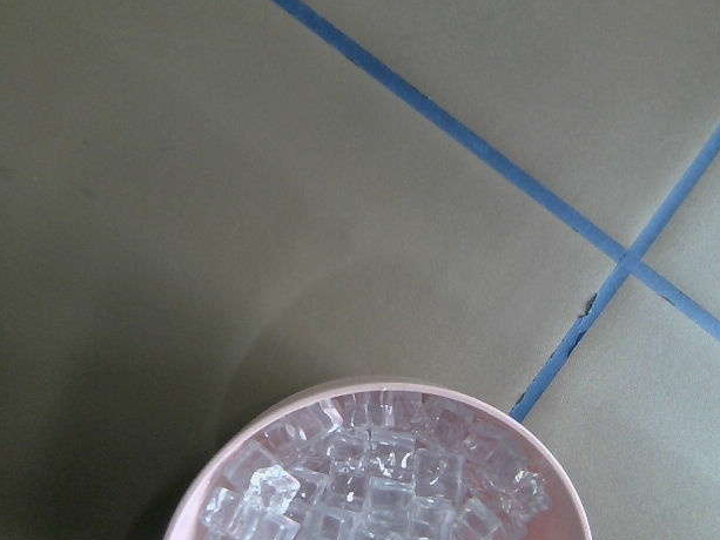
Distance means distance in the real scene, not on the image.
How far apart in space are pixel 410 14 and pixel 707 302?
10.41 inches

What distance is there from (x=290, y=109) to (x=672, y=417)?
0.32m

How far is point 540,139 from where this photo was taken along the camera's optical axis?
0.33 metres

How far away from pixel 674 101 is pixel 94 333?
383 mm

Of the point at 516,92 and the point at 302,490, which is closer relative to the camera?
the point at 302,490

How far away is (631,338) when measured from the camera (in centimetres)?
35.3

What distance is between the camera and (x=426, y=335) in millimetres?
340

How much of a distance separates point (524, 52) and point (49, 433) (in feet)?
1.20

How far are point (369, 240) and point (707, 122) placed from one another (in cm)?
22.7

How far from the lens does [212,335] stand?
32.7cm

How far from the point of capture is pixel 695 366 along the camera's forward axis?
360mm

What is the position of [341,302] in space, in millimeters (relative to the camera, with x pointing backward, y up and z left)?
(-333, -20, 12)

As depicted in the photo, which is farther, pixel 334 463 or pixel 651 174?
pixel 651 174

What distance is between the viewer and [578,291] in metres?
0.35

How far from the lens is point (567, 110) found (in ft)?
1.10

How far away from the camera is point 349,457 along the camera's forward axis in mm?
285

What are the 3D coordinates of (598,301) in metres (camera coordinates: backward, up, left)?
(-0.348, -0.020, -0.152)

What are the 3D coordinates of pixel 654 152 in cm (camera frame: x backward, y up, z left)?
(-34.2, 7.4, -18.5)

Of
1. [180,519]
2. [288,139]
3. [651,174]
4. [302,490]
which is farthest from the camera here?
[651,174]

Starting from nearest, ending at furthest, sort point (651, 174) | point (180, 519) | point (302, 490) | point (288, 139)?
point (180, 519) < point (302, 490) < point (288, 139) < point (651, 174)

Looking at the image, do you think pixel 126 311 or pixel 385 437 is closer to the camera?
pixel 385 437

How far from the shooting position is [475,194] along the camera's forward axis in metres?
0.33

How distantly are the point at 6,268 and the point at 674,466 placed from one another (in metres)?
0.44
